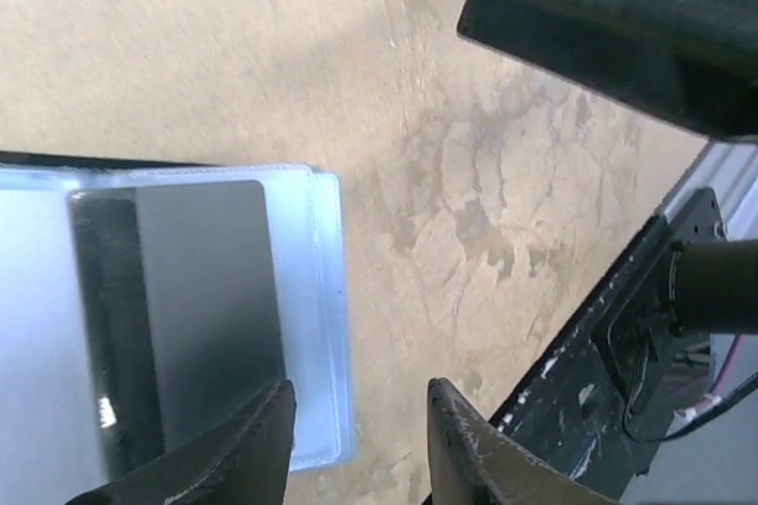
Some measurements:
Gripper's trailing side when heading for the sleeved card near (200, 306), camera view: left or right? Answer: right
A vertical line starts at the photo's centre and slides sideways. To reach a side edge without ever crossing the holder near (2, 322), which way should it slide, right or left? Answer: right
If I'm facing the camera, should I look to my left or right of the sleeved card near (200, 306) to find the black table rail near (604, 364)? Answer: left
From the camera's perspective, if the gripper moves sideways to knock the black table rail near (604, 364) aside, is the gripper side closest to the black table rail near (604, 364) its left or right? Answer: right
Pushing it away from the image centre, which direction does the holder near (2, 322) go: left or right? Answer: left
